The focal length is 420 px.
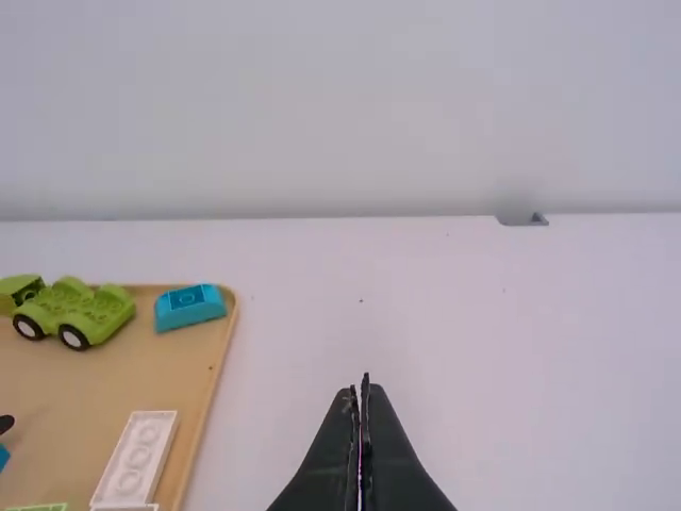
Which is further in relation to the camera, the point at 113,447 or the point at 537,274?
the point at 537,274

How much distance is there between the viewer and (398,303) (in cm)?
41.1

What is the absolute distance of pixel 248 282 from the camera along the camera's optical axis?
0.438 m

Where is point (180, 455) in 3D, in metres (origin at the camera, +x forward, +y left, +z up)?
(0.275, 0.113, -0.130)

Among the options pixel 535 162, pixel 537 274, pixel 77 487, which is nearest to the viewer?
pixel 77 487

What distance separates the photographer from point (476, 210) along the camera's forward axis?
1.942 ft

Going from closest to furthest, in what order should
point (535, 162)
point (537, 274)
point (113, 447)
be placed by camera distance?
1. point (113, 447)
2. point (537, 274)
3. point (535, 162)

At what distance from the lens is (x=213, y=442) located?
0.942 feet

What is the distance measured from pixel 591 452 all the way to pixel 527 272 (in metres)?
0.216

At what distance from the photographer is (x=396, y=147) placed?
53.9 cm

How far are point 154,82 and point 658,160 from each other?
658 mm

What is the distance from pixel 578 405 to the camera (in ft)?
1.029

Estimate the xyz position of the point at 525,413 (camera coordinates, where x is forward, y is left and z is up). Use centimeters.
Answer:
(30.7, -13.0, -11.4)

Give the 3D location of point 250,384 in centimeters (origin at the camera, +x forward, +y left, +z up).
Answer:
(32.8, 7.9, -9.9)

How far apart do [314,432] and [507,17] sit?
1.550ft

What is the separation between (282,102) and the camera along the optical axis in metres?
0.504

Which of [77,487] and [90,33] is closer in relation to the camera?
[77,487]

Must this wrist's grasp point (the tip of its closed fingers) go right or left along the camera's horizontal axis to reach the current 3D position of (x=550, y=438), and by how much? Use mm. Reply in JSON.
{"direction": "right", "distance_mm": 141}

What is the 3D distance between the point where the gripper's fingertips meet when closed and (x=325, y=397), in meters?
0.236

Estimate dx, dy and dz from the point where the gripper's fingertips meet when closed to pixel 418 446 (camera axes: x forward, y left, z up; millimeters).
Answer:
(190, -47, -94)

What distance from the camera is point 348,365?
34.5 cm

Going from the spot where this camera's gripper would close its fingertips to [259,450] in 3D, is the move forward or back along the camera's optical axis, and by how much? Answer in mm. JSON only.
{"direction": "forward", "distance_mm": 187}

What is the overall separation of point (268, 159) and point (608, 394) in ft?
1.465

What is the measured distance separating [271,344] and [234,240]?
19.1 cm

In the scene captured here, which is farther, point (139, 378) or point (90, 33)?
point (90, 33)

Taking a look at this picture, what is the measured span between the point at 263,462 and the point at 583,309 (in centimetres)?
32.8

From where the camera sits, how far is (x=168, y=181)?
55.4cm
